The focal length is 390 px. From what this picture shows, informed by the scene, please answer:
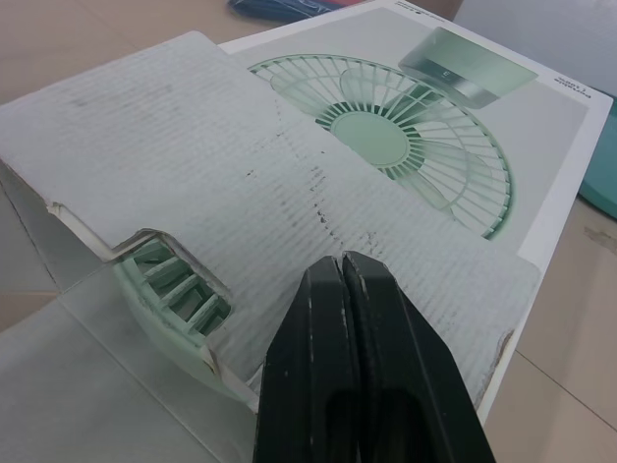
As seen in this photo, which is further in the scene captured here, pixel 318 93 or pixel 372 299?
pixel 318 93

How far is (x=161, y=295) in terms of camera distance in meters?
0.10

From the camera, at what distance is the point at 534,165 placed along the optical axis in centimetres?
15.3

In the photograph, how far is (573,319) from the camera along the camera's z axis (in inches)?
9.05

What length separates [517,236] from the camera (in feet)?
0.41

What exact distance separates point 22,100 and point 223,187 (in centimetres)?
6.7

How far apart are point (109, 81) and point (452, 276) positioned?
0.411 ft

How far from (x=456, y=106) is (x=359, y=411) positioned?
0.15m

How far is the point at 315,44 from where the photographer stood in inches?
7.10

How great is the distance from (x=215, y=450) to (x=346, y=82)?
0.16 metres

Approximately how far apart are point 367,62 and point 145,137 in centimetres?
11.1

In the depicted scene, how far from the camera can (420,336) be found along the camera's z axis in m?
0.07

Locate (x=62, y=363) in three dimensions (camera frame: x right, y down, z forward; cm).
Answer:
(-9.8, 5.2, 15.1)

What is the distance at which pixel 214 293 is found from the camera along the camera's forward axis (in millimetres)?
98

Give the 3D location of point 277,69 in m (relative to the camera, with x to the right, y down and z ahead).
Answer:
(-0.013, -0.068, 0.161)

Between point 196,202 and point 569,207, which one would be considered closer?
point 196,202

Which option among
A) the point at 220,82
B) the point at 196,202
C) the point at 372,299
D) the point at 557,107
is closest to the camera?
the point at 372,299

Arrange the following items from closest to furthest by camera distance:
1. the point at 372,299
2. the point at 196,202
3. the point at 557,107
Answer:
the point at 372,299 < the point at 196,202 < the point at 557,107

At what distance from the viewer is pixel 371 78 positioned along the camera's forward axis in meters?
0.17

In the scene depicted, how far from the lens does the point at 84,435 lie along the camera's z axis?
137 mm

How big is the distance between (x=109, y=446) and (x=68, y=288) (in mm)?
72

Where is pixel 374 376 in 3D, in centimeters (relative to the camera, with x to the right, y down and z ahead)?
(1.0, 2.3, 6.0)
